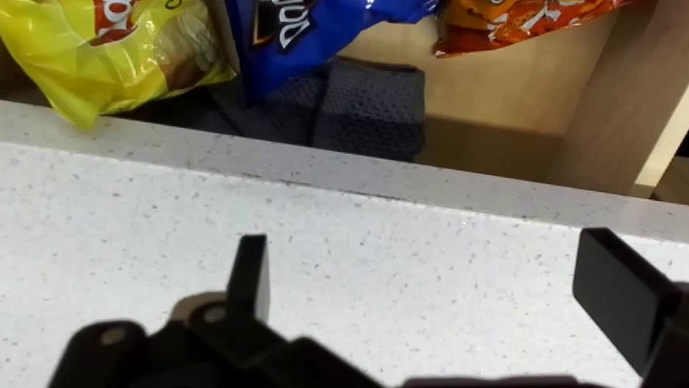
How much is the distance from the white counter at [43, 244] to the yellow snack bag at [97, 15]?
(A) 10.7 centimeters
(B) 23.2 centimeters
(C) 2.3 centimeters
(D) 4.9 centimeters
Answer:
A
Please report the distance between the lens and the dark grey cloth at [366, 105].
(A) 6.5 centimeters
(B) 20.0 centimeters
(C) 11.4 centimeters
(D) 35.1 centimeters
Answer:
D
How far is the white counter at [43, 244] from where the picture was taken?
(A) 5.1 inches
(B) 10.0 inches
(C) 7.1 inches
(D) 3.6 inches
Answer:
B
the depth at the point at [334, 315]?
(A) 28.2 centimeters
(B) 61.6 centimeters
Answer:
A
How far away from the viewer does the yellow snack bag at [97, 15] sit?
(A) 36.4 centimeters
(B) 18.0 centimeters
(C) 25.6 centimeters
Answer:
C
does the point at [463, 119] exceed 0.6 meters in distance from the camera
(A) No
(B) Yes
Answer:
A
